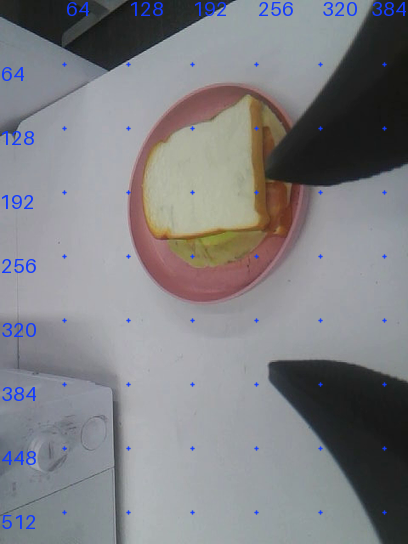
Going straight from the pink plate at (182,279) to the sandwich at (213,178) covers 12.0 centimeters.
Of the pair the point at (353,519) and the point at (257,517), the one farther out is the point at (257,517).
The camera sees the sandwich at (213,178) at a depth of 37.0 centimeters.
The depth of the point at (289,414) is 38.0 centimeters.
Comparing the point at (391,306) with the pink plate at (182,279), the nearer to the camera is the point at (391,306).
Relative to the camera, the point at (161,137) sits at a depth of 45.4 centimeters.
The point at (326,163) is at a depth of 10.4 centimeters.
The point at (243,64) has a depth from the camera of 41.9 centimeters.
